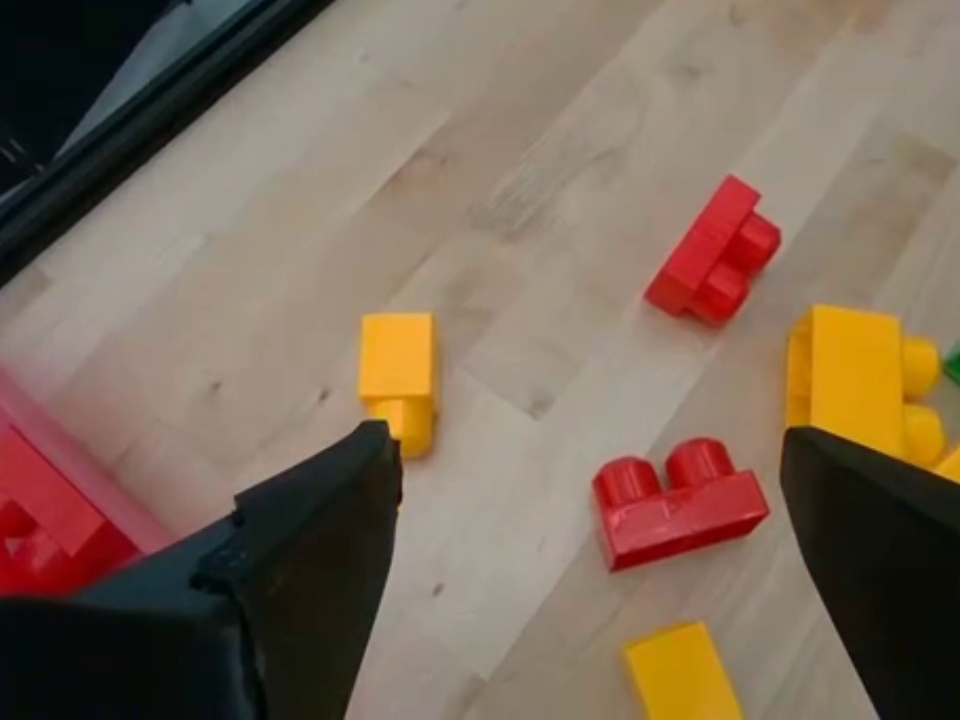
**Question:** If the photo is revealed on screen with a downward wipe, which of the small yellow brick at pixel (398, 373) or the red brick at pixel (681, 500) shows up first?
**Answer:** the small yellow brick

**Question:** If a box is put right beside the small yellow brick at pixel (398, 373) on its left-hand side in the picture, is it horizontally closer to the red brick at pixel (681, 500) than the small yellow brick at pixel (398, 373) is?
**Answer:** no

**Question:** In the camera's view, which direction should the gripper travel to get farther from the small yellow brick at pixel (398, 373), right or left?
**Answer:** right

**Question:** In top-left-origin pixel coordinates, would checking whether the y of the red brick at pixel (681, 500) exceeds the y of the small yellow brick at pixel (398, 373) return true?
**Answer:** yes

